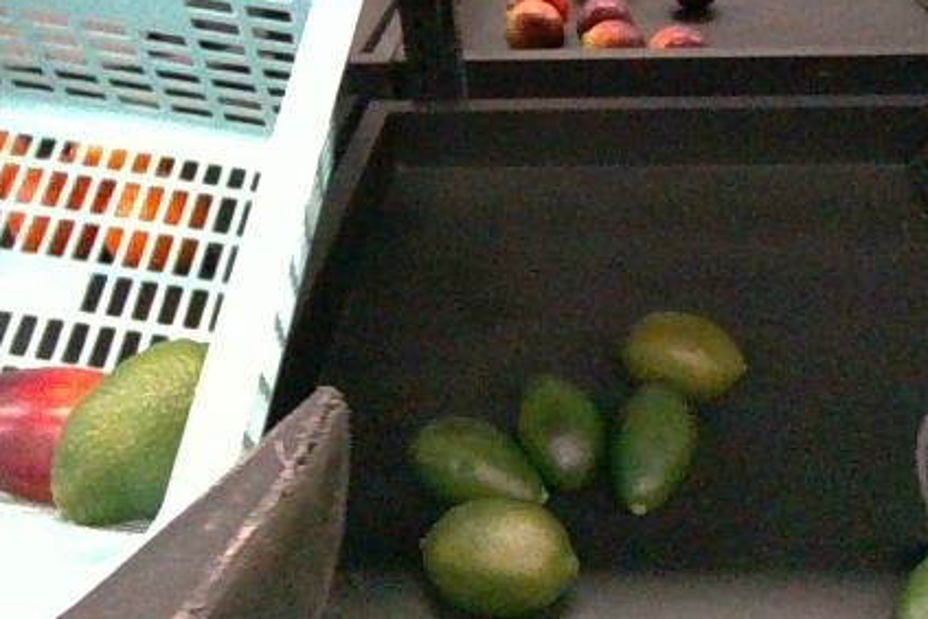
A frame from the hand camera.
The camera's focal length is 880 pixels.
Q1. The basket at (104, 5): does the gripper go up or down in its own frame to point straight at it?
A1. down

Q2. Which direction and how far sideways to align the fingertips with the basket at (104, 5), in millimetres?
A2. left: 231

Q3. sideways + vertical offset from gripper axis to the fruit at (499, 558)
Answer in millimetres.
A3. left: 44, down: 344

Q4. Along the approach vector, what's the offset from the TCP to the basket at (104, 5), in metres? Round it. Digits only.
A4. 0.34

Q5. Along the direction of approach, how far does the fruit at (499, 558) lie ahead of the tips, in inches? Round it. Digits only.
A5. 10

